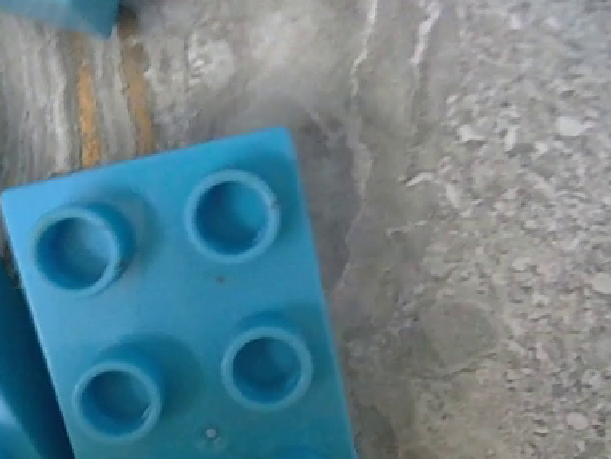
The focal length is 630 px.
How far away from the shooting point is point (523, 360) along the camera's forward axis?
0.301ft

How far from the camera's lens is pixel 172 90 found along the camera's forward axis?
0.272 feet

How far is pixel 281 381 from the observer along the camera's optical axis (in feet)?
0.223

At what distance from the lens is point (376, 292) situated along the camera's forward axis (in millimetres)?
88

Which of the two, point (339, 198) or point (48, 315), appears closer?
point (48, 315)

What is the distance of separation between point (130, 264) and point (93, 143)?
0.025 m

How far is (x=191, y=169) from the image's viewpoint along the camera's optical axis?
0.065 metres

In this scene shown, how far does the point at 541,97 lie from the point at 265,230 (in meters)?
0.046

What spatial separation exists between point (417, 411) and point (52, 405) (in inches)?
2.02

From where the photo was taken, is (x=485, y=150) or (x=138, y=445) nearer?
(x=138, y=445)

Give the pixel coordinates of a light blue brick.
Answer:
(198, 385)

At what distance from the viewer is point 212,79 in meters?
0.083

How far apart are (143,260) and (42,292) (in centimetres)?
1.1

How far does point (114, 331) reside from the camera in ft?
0.213

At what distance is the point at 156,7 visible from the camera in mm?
81

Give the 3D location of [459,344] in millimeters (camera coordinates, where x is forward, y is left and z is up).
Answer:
(90, -22, -16)

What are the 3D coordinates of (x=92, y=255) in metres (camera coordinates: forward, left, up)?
(0.065, 0.023, -0.003)
